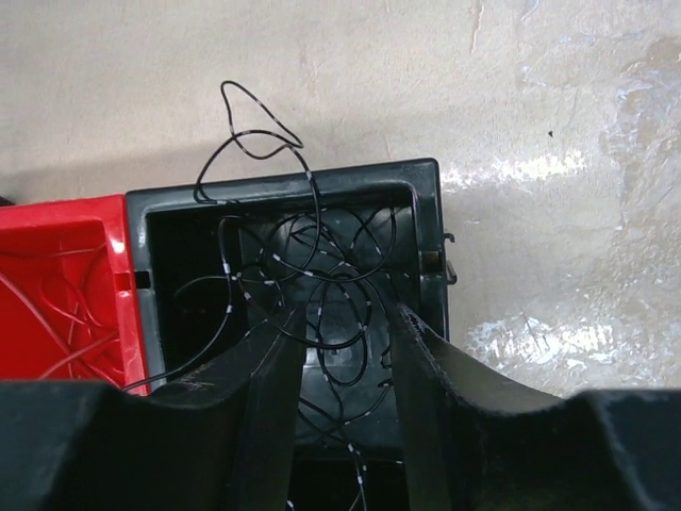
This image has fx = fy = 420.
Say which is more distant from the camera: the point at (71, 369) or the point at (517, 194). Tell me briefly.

The point at (71, 369) sits farther back.

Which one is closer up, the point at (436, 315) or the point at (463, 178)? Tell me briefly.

The point at (436, 315) is the nearer one.

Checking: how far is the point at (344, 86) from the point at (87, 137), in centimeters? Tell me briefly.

Somewhere around 15.8 cm.

